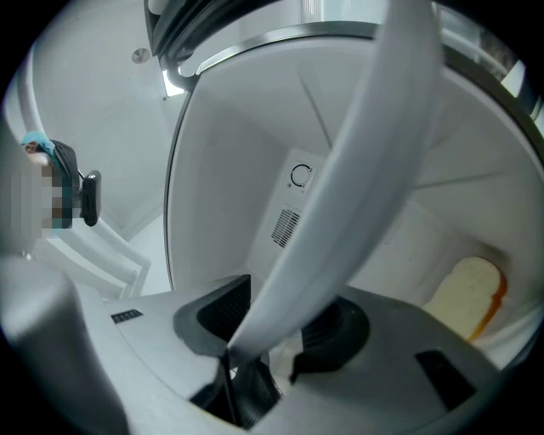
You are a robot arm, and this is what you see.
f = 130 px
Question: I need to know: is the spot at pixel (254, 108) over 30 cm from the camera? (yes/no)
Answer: no

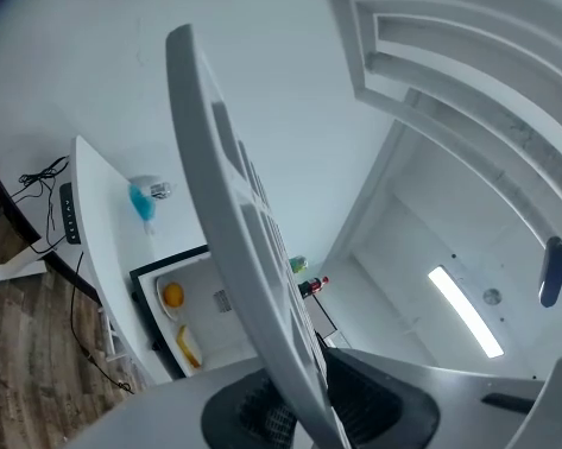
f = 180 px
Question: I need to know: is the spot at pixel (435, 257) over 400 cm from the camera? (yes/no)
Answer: no

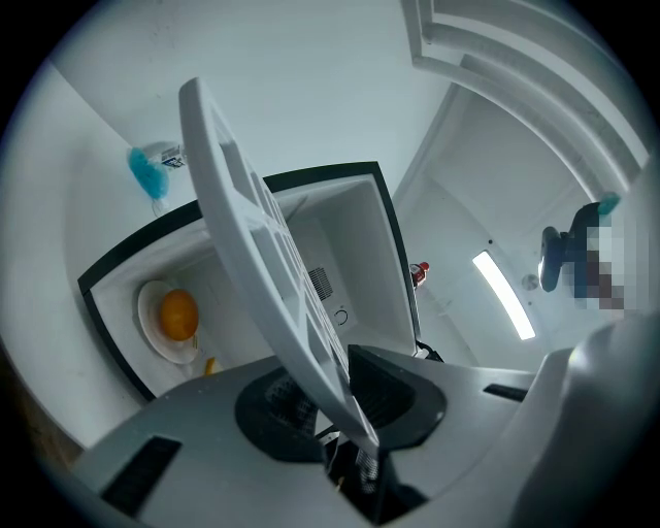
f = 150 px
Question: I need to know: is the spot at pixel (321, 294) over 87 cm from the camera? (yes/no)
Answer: no

